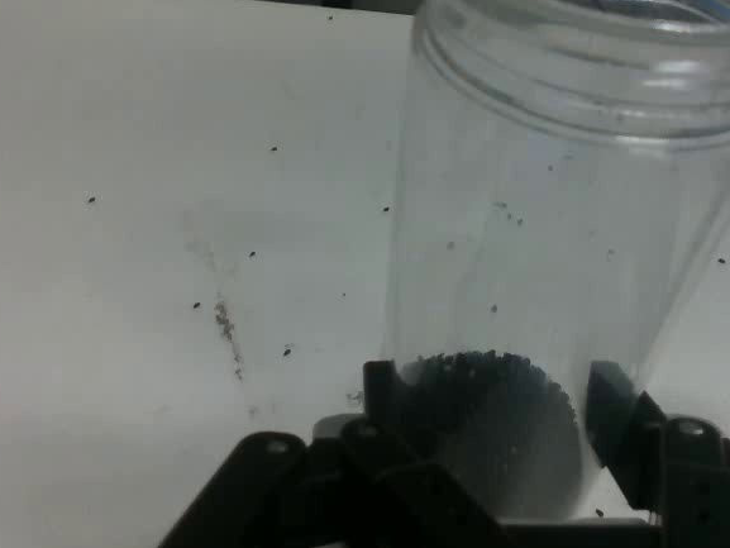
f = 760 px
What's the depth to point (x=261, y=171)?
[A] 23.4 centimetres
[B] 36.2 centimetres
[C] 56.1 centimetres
B
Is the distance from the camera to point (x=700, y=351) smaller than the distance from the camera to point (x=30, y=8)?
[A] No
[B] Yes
B
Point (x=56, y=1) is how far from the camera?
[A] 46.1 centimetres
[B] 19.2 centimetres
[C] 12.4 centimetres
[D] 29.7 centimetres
A
